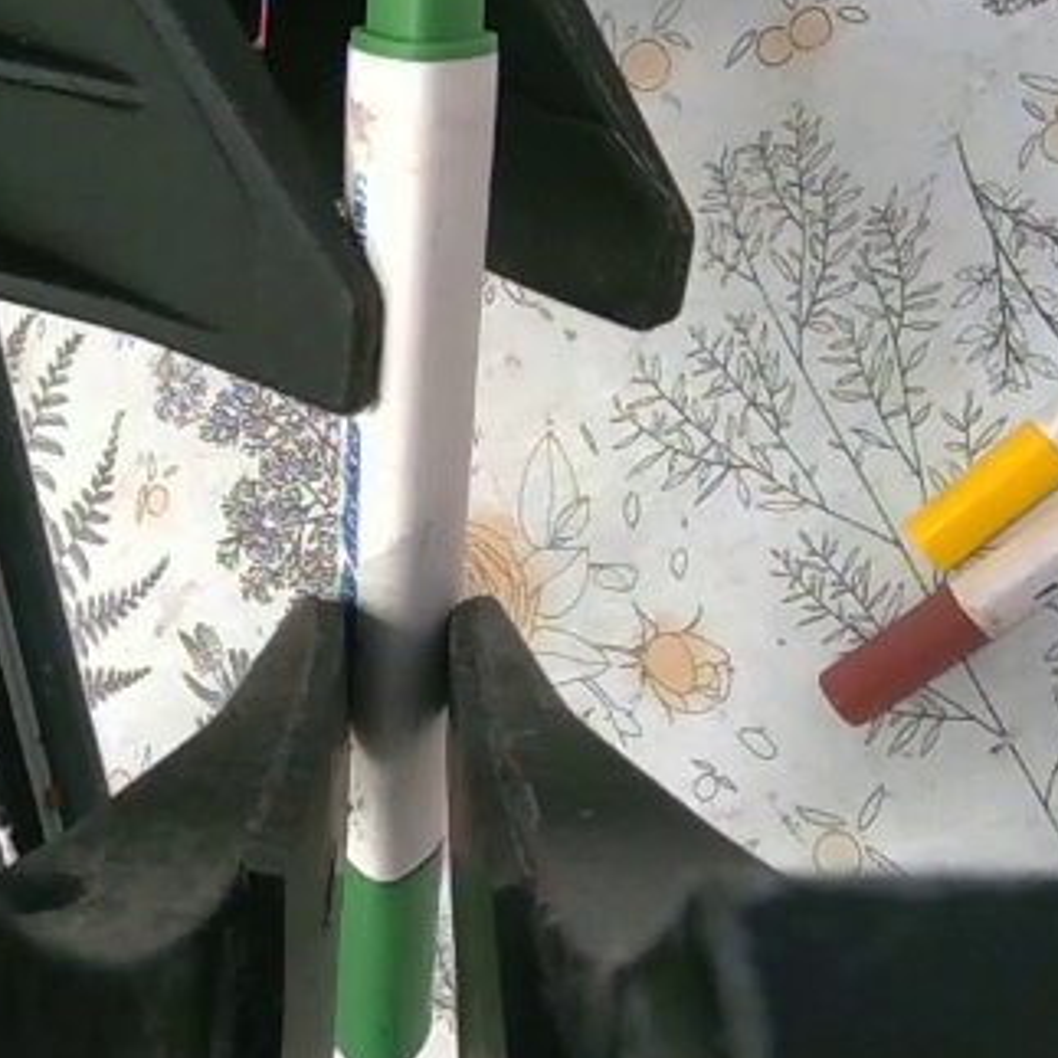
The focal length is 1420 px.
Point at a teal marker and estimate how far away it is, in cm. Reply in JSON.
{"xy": [427, 47], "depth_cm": 11.9}
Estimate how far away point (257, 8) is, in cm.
18.5
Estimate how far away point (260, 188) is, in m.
0.128
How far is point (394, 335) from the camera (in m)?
0.129
